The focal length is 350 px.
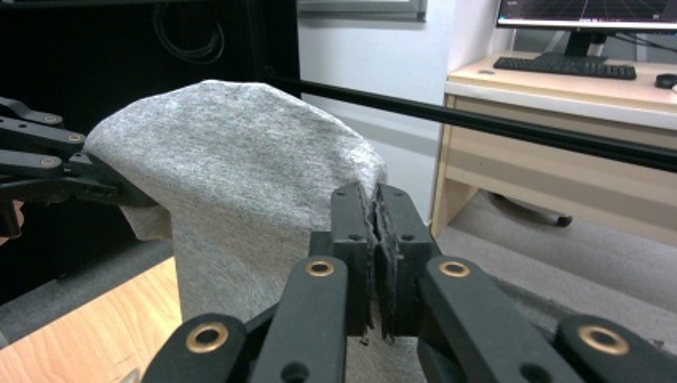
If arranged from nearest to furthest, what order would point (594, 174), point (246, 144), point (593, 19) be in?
point (246, 144)
point (594, 174)
point (593, 19)

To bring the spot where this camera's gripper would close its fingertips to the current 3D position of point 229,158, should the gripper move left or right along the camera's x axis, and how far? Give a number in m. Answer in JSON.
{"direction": "left", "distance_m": 0.053}

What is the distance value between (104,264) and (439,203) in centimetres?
148.5

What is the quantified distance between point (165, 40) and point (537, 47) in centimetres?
163.6

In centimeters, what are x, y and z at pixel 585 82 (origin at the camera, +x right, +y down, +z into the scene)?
(78.8, -35.1, 109.1)

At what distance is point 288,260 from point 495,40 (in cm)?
169.2

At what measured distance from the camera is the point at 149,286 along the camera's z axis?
572mm

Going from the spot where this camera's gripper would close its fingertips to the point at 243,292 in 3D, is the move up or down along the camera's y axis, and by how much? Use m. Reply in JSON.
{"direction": "down", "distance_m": 0.044}

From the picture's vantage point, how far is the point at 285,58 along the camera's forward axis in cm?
141.8

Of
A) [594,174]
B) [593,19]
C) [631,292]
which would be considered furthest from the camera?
[631,292]

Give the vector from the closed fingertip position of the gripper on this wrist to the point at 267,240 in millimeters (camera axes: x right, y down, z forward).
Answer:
(-38, 12, 32)

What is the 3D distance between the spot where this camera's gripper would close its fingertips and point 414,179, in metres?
1.43

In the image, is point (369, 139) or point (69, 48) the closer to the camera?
point (69, 48)

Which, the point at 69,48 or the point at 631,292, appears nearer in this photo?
the point at 69,48

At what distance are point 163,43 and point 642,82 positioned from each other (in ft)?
5.30

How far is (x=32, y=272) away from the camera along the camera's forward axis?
1.33 m

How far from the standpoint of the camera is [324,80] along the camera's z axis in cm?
158.3

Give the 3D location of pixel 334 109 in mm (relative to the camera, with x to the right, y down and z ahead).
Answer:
(-12, -392, 1632)

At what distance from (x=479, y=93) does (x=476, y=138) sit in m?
0.18

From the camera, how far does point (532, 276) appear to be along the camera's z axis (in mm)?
1367

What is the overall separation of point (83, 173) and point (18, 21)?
127.2 cm

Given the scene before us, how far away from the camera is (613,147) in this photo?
2.391 feet

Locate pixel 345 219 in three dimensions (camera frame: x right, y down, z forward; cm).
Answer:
(0.2, 0.7, 9.0)

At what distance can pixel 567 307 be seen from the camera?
1233 mm

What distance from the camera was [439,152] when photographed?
1.39 m

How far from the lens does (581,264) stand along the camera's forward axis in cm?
141.6

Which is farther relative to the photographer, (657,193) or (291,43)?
(291,43)
